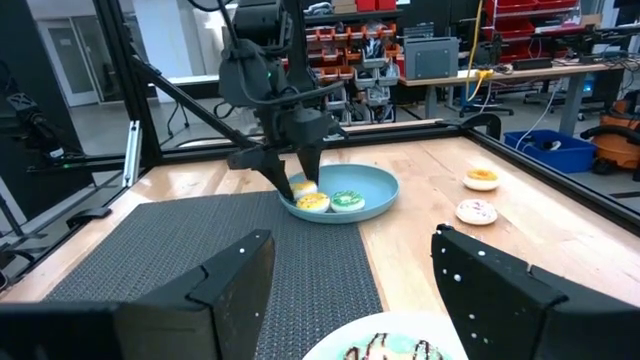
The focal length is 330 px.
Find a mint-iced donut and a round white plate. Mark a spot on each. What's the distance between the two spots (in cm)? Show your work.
Mint-iced donut: at (347, 200), depth ≈ 45.9 cm
Round white plate: at (427, 326), depth ≈ 24.8 cm
Difference across the image ≈ 9.7 cm
Depth difference = 45.9 − 24.8 = 21.1 cm
Total distance = √(difference across the image² + depth difference²) = √(9.7² + 21.1²) = 23.2 cm
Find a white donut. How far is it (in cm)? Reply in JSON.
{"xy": [476, 213], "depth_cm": 40.7}
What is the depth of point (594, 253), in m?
0.34
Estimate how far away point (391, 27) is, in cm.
229.0
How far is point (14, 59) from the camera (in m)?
2.56
